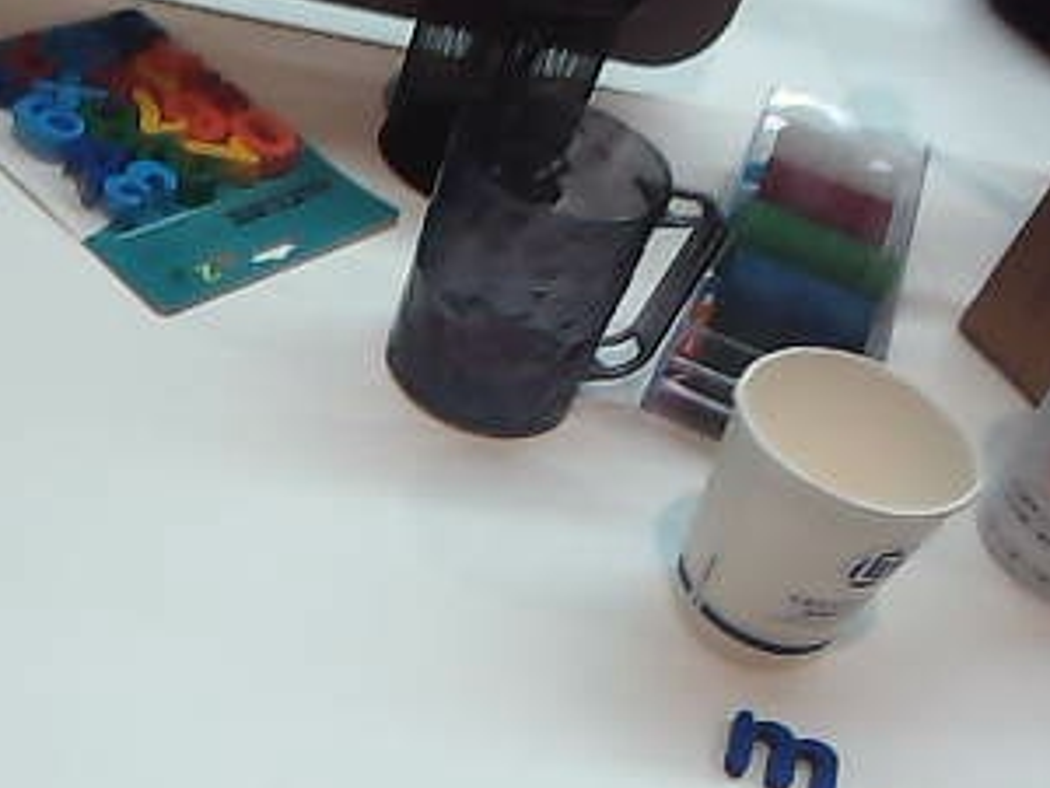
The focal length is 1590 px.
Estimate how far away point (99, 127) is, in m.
0.640
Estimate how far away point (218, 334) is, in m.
0.581
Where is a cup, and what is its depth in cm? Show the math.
Pixel: (803, 439)
Opposite edges: (693, 610), (907, 383)
Size in the image = √((907 - 693)² + (610 - 383)²) = 312 px
True size ≈ 9.7 cm
Depth = focal length · true size / size in the image = 1590 · 9.7 / 312 = 49.4 cm
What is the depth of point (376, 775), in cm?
45.5
